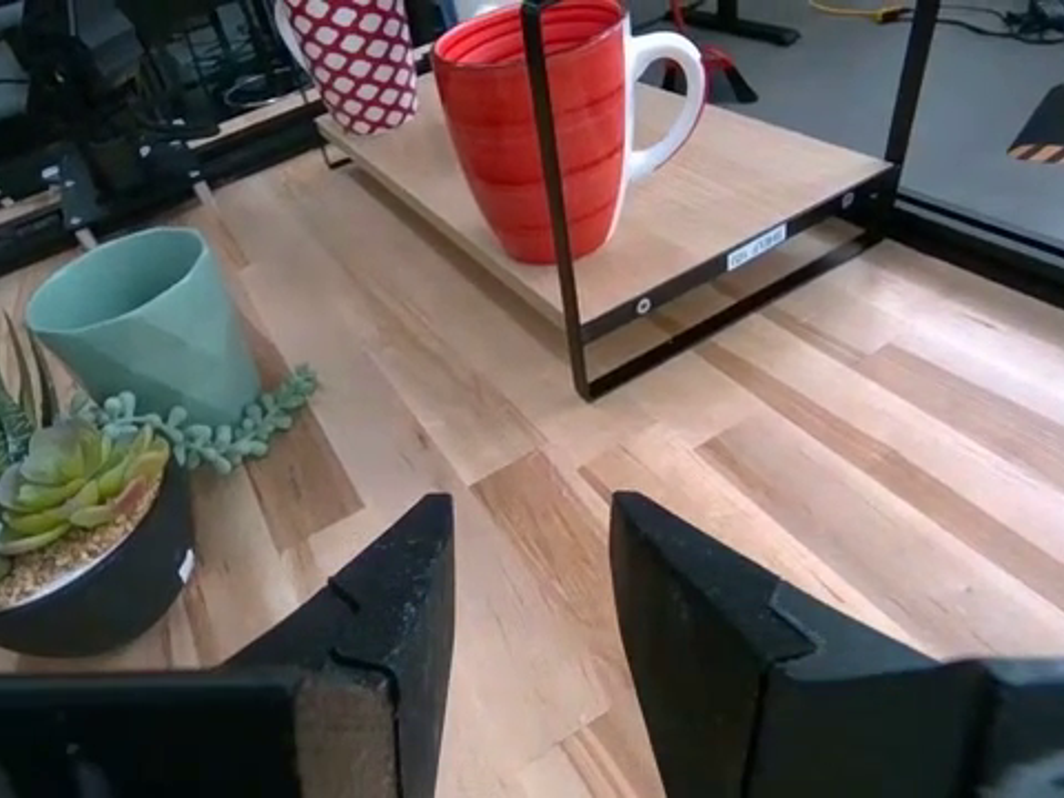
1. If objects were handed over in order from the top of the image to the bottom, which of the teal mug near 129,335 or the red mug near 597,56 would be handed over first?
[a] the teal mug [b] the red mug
b
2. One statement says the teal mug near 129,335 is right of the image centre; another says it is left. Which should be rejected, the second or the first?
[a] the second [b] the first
b
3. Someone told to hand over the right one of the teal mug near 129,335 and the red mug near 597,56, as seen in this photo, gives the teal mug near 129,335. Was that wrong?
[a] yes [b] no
a
